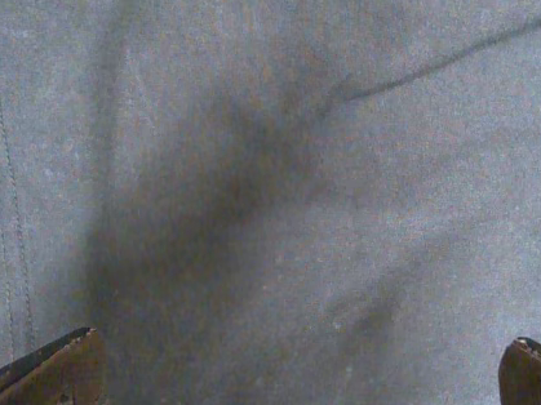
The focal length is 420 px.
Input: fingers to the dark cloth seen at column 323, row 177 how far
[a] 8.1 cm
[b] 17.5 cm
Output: [a]
